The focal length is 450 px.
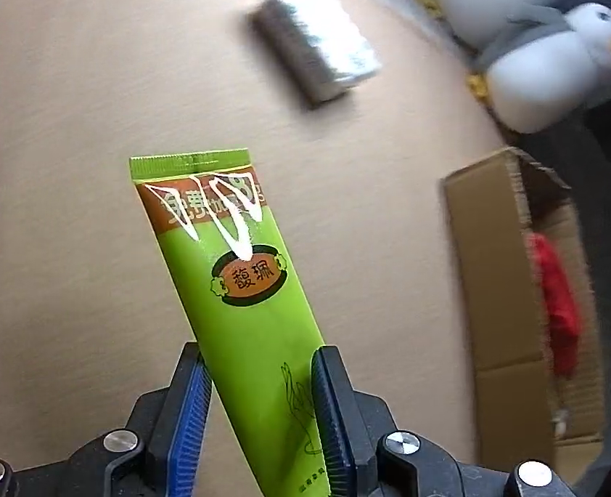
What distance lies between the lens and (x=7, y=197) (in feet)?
0.437

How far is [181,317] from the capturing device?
169 millimetres

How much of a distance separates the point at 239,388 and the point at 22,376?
0.261ft

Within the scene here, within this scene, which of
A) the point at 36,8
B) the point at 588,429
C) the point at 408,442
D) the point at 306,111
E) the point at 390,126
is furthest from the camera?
the point at 588,429

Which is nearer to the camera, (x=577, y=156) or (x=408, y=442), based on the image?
(x=408, y=442)

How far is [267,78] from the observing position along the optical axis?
0.241 meters

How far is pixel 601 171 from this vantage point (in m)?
1.166

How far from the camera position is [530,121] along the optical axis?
1.531ft

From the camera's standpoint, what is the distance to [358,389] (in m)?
0.222

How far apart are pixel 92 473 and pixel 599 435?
45.0 centimetres

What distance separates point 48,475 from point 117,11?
205 millimetres

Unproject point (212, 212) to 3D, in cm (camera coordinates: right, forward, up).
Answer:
(-2.3, 11.0, 0.9)

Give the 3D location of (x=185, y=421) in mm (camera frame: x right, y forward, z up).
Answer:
(-24, 83, -35)

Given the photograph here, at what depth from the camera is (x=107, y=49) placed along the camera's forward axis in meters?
0.176

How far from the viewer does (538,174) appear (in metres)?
0.352

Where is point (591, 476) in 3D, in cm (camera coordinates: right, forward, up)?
(43.5, 50.2, -33.5)

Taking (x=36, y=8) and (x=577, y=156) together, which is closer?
(x=36, y=8)

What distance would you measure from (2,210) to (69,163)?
33 millimetres

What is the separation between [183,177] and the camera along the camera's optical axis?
4.28 inches

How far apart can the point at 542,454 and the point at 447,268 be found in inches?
5.88

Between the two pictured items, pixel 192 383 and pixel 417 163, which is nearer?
pixel 192 383

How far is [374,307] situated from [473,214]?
0.121m

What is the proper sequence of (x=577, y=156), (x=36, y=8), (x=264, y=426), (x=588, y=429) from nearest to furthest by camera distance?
(x=264, y=426)
(x=36, y=8)
(x=588, y=429)
(x=577, y=156)
